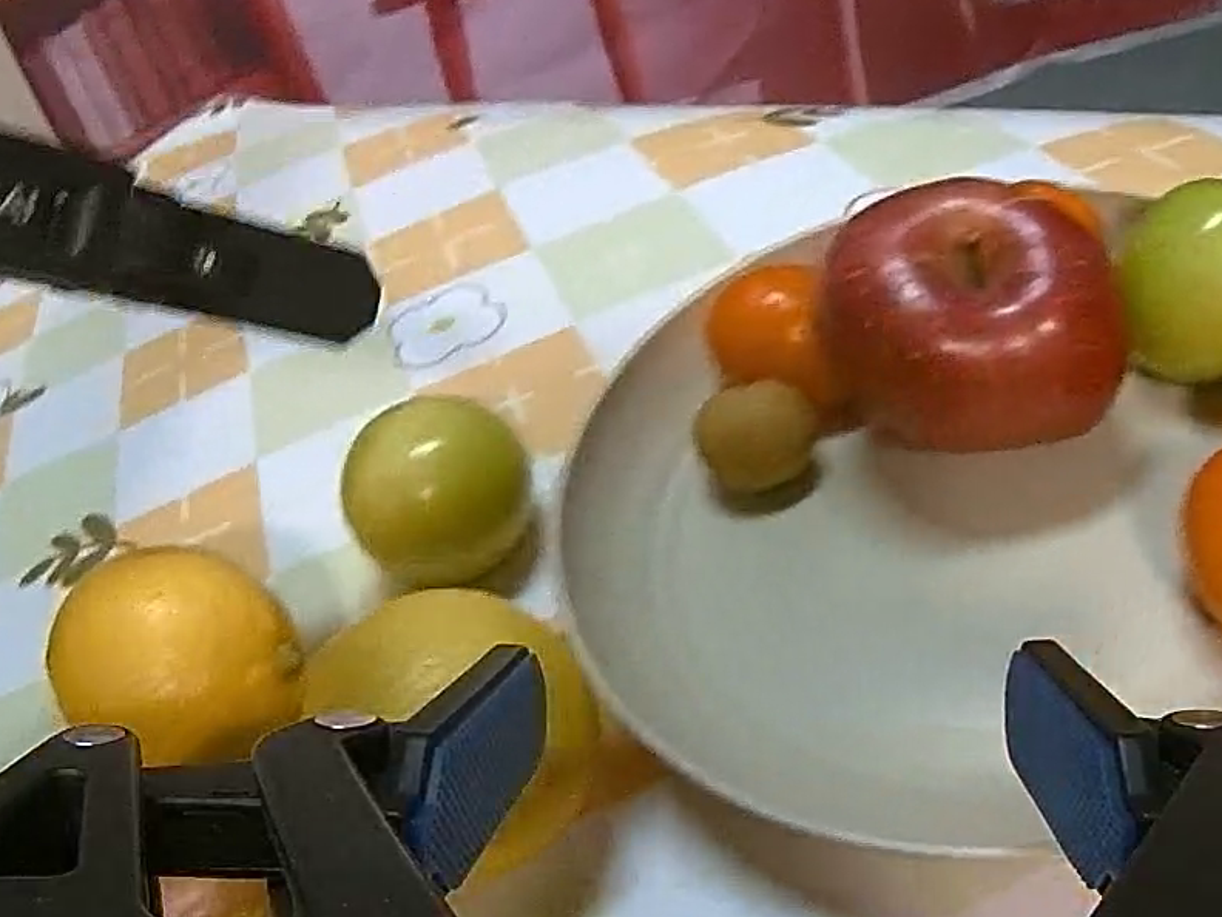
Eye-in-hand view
true width of the big red apple at pixel [977, 320] (centimetres) = 6.5
depth order the small brown-green fruit vs the beige plate - farther = small brown-green fruit
width across the small brown-green fruit (centimetres) = 2.9
lens-to-green apple at pixel [1216, 281] distance (centimetres) = 24.9
the big red apple at pixel [977, 320] depth (from camera) (centimetres) = 23.3
